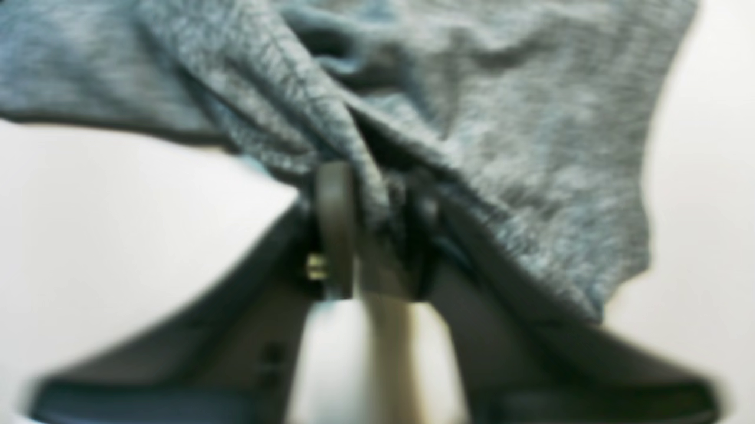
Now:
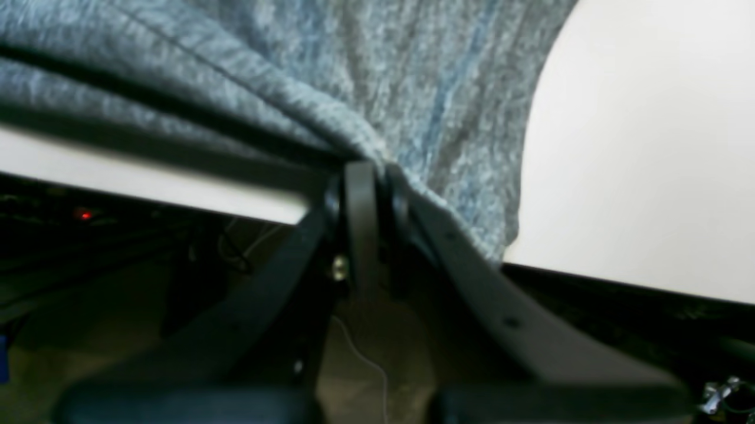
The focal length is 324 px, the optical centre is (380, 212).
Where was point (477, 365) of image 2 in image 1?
on the gripper
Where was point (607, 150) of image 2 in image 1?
[742, 394]
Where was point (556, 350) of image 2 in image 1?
on the gripper
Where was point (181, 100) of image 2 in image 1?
moved
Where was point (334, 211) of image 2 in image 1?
on the gripper
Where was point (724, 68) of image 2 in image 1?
out of view
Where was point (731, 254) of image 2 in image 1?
out of view
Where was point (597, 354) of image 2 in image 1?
on the gripper
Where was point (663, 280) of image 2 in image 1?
out of view
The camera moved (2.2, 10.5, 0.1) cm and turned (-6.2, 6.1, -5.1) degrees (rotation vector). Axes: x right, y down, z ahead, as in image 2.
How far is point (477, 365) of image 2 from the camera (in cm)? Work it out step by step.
In image 1: it moves with the camera, so can't triangulate
Depth ≈ 6.3 cm
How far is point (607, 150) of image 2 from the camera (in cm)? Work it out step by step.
In image 1: (742, 394)
Lens distortion: too large to triangulate
Depth ≈ 15.6 cm
